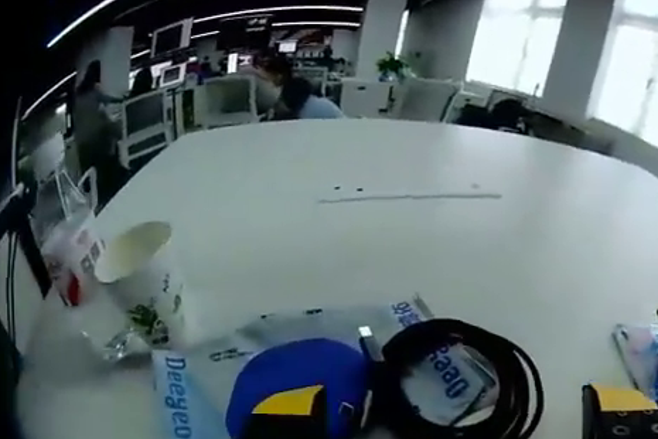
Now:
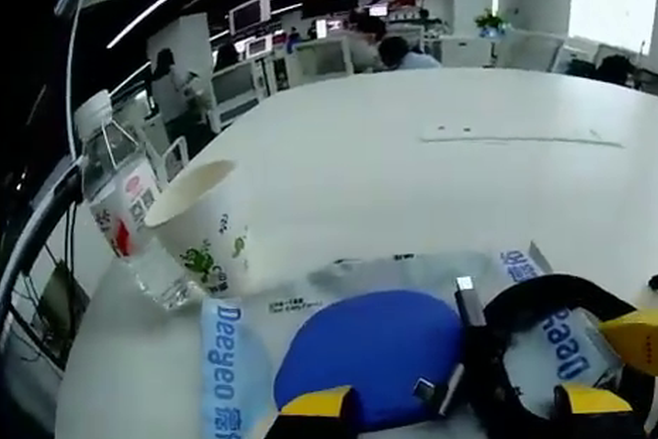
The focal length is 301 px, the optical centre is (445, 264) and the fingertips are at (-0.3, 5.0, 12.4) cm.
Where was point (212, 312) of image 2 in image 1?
[162, 362]
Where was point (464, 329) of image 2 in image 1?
[369, 364]
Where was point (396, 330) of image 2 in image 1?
[317, 370]
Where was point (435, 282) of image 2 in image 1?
[342, 331]
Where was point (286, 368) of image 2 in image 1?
[233, 406]
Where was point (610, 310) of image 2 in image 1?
[483, 343]
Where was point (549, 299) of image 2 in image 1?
[433, 338]
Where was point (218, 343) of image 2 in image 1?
[171, 390]
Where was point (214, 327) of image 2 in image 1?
[166, 376]
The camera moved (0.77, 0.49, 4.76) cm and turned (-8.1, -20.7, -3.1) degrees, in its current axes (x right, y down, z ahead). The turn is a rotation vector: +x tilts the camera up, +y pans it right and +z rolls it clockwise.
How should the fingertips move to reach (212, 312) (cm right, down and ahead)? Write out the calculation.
In image 1: (162, 362)
Lens distortion: too large to triangulate
Estimated depth ≈ 13.8 cm
Right of the camera ≈ -13.9 cm
Down from the camera ≈ 2.8 cm
Offset = (right, down, depth) - fingertips = (-13.9, 2.8, 13.8) - (-0.3, 5.0, 12.4) = (-13.6, -2.2, 1.4) cm
Between the fingers? no
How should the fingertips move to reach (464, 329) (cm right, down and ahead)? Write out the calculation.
In image 1: (369, 364)
Lens distortion: too large to triangulate
Estimated depth ≈ 13.1 cm
Right of the camera = (x - centre x) · depth / focal length = (464 - 445) · 13.1 / 301 = 0.8 cm
Down from the camera = (y - centre y) · depth / focal length = (329 - 264) · 13.1 / 301 = 2.8 cm
Offset = (right, down, depth) - fingertips = (0.8, 2.8, 13.1) - (-0.3, 5.0, 12.4) = (1.1, -2.2, 0.7) cm
Between the fingers? no
